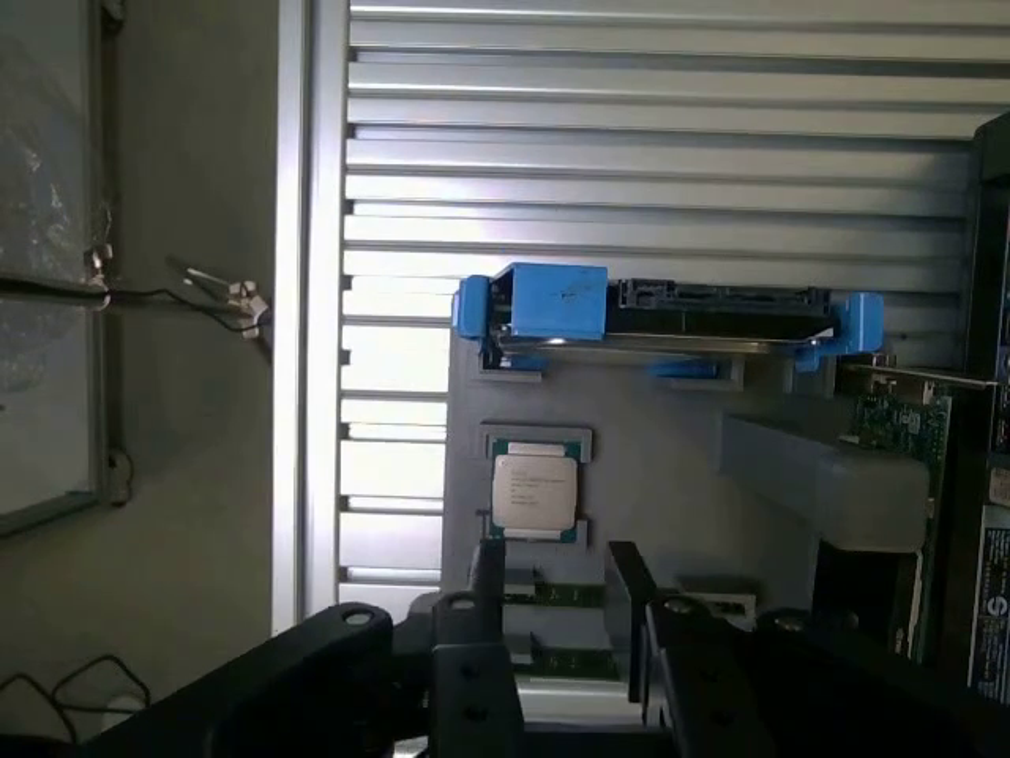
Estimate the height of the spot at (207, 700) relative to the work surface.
Approximately 254 mm

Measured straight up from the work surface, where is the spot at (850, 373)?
Approximately 43 mm

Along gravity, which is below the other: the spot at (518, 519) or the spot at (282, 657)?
The spot at (518, 519)

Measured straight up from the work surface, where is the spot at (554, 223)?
Approximately 0 mm

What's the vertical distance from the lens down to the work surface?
Approximately 331 mm

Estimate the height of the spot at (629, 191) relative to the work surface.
Approximately 0 mm

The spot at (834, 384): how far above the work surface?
Approximately 34 mm

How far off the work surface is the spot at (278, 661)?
Approximately 244 mm

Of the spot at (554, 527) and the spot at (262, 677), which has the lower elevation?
The spot at (554, 527)

